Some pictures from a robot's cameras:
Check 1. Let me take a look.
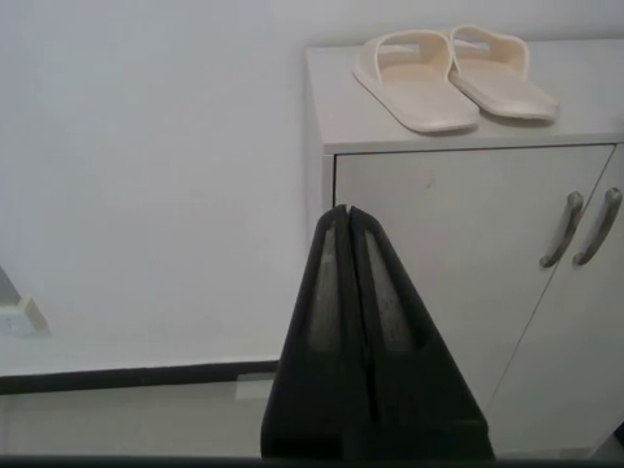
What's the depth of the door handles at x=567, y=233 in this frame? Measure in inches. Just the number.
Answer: 18.2
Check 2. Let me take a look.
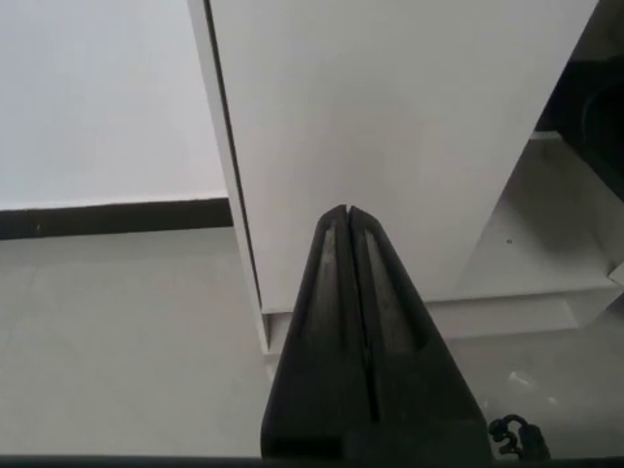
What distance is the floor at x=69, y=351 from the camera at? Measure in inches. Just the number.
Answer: 26.9
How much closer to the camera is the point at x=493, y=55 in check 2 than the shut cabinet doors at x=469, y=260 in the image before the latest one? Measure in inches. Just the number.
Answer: 6.9
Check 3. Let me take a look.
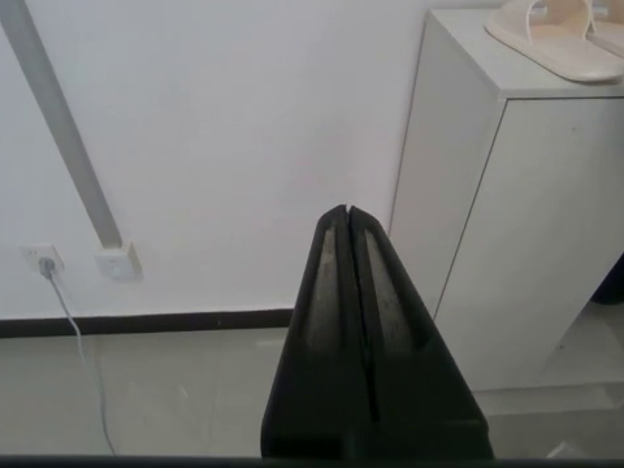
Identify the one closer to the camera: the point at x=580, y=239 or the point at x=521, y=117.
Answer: point at x=521, y=117
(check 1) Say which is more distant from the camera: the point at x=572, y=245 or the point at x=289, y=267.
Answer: point at x=289, y=267
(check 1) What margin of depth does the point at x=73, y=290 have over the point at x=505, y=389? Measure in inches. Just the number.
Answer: 7.0
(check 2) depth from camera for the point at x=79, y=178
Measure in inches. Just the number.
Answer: 28.3
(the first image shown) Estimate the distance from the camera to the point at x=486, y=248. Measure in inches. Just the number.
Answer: 18.9
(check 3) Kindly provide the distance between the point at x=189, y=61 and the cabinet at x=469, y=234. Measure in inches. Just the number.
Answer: 20.6
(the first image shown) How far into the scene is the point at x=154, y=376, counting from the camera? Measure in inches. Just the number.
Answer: 41.0
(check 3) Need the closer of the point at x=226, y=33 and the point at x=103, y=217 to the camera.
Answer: point at x=226, y=33
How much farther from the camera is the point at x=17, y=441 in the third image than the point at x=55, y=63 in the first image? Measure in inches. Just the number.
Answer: 13.4
